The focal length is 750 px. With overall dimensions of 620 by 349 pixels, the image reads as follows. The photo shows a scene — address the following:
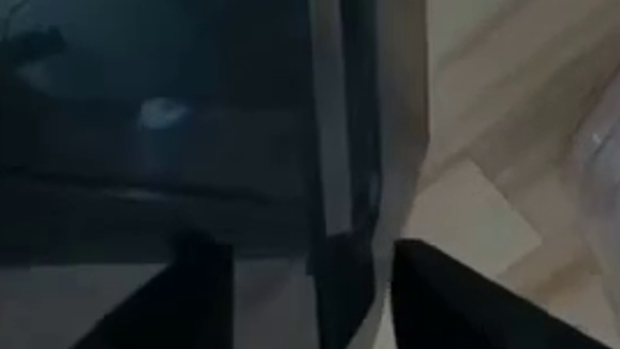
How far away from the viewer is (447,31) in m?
0.234

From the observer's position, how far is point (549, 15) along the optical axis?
0.231 metres

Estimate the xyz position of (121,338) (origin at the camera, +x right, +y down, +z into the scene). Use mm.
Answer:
(-19, 16, 73)

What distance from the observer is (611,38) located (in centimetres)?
23.4

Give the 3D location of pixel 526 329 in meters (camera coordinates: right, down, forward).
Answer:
(0.022, 0.016, 0.079)

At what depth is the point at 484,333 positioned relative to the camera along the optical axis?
0.256ft

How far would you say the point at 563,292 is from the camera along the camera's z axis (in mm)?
276

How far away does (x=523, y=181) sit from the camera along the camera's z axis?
0.256 m

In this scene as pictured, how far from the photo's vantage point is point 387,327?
285mm

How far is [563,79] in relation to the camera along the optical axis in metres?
0.240

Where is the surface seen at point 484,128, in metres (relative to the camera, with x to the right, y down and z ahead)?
(0.056, -0.015, 0.248)

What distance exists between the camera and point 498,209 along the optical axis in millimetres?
261
